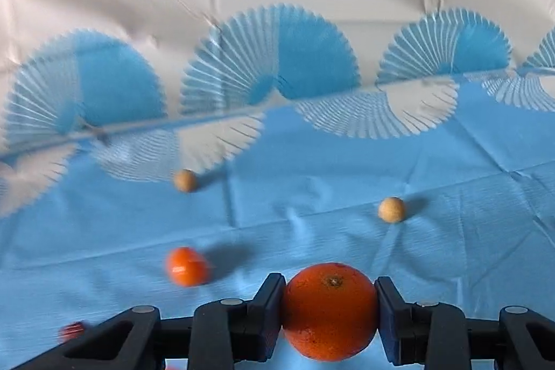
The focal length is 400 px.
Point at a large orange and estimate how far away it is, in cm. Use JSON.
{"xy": [329, 309], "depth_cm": 12.1}
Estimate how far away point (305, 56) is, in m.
0.574
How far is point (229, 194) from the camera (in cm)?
44.2
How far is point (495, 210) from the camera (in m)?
0.407
